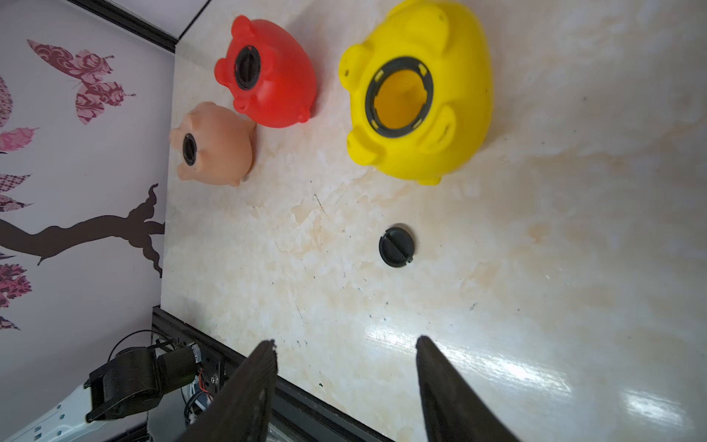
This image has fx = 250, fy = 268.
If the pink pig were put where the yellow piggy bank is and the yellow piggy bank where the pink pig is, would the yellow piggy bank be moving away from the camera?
yes
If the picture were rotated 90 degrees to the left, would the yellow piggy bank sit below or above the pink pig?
above
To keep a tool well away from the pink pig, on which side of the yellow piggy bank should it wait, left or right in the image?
right
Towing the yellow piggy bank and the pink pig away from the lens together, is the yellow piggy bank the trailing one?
yes
